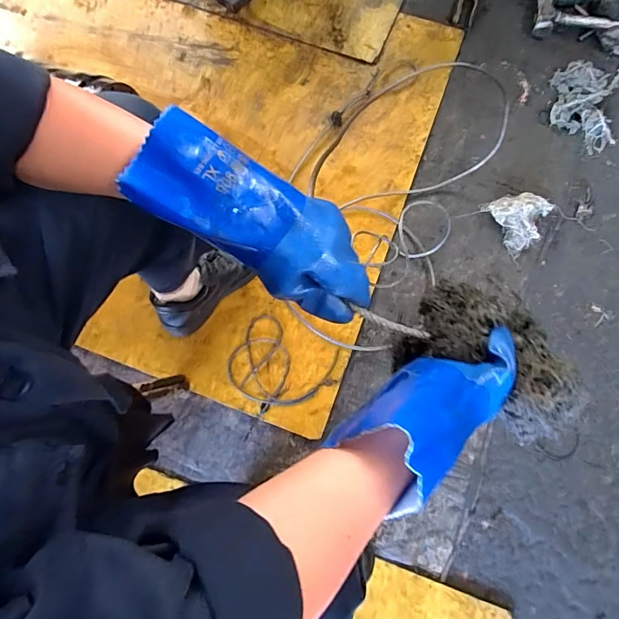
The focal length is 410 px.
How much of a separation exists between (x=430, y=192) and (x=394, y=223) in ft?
0.401

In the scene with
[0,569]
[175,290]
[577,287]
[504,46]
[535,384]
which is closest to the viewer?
[0,569]

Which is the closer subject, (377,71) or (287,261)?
(287,261)

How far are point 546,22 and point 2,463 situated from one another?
131.7cm

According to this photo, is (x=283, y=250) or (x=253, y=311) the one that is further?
(x=253, y=311)

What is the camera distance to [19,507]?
277 mm

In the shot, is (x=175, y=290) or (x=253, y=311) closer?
(x=175, y=290)

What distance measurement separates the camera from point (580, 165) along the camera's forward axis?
2.901 ft

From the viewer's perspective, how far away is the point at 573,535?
29.87 inches

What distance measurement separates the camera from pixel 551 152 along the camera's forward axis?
2.937 ft

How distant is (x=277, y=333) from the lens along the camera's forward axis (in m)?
0.852

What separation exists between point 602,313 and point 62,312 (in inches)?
37.52

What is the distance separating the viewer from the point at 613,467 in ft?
2.519

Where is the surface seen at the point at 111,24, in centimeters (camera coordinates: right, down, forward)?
(-51.4, -74.8, 103.4)

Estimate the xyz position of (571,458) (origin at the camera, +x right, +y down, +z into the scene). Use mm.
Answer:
(505, 281, 775)

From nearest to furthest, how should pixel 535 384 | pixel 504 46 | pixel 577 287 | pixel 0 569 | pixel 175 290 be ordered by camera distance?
1. pixel 0 569
2. pixel 535 384
3. pixel 175 290
4. pixel 577 287
5. pixel 504 46

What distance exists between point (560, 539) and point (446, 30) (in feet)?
3.867

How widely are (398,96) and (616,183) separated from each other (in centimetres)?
55.5

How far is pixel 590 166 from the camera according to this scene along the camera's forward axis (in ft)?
2.903

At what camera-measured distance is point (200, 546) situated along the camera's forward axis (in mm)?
261

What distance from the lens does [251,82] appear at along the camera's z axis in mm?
996

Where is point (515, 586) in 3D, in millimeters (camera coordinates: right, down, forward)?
(373, 489, 758)

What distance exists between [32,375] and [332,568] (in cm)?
24.2
